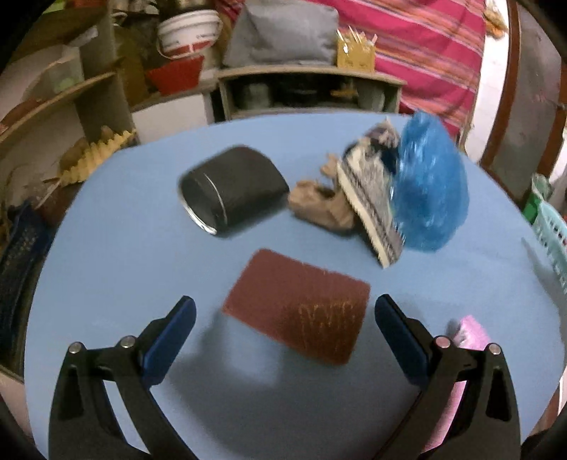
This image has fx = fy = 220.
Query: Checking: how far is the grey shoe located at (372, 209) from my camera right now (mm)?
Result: 142 mm
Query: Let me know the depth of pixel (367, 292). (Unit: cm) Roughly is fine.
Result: 13 cm
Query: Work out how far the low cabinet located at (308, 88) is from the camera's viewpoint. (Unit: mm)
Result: 788 mm
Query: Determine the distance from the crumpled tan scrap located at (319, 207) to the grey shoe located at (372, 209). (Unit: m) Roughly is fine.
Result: 0.04 m
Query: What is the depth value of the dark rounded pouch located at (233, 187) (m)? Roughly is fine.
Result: 0.16 m
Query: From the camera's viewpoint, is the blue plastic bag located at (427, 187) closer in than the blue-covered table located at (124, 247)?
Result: yes
